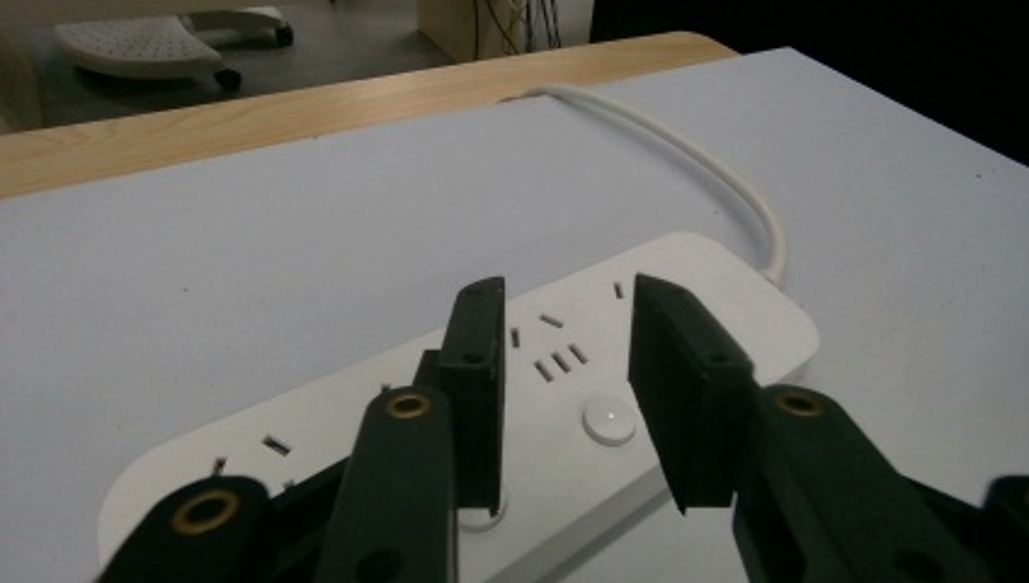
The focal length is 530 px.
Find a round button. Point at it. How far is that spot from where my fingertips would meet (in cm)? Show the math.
Where the fingertips would meet: pixel (559, 326), depth ≈ 11.4 cm
Round button: pixel (607, 421), depth ≈ 14.1 cm
Ahead = object depth - fingertip depth = 14.1 - 11.4 = 2.7 cm
Right of the fingertips ≈ 1.5 cm
Down from the fingertips ≈ 2.7 cm
Straight-line distance = sqrt(ahead^2 + right^2 + down^2) = sqrt(2.7^2 + 1.5^2 + 2.7^2) = 4.1 cm
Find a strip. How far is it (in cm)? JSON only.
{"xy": [738, 307], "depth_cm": 17.8}
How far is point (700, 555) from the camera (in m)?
0.151
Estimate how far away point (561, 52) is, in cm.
42.9
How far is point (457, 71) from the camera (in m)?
0.385
